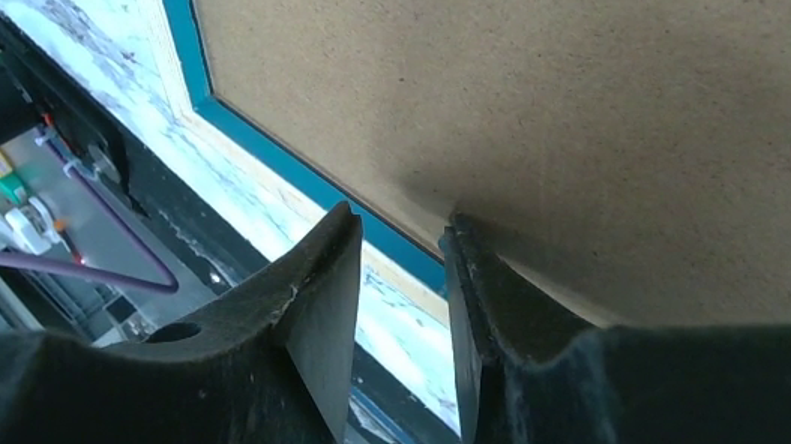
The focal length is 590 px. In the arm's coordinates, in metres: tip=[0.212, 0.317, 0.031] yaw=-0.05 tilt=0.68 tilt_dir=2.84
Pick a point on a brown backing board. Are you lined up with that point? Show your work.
Brown backing board: pixel (589, 17)
Where the gripper would land if it went straight down: (427, 201)
Gap right in the picture ≈ 0.036 m
Gap up in the picture ≈ 0.066 m
Picture right, in the arm's axes = (cos(yaw), sin(yaw)) = (cos(-0.05), sin(-0.05)) = (0.999, -0.050)
Picture up, in the arm's axes = (-sin(yaw), cos(yaw)) = (0.050, 0.999)
Move = gap right × picture right + gap up × picture up = 0.036 × (0.999, -0.050) + 0.066 × (0.050, 0.999) = (0.039, 0.064) m
Goal = tip + move = (0.212, 0.317) + (0.039, 0.064) = (0.251, 0.381) m
Length of the move = √(0.039² + 0.064²) = 0.075 m
Lined up (within 0.02 m)? 0.075 ≥ 0.02, so no
